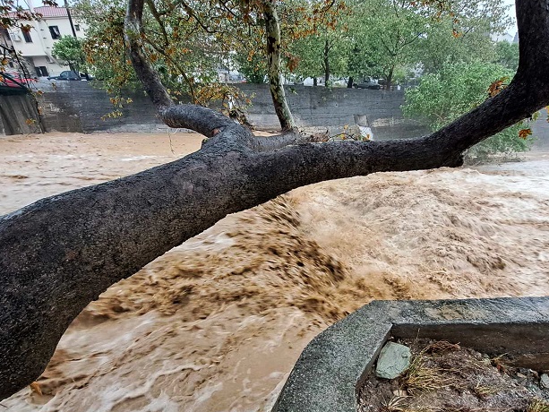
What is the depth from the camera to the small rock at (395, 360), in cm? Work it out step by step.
Edge pixels: (391, 341), (391, 379)
True span across the line of sight ≈ 24.4 cm
Span in pixels = 379 − 341 = 38 px
Focal length ≈ 330 px
Depth = focal length × true span / span in pixels = 330 × 24.4 / 38 = 211.9 cm
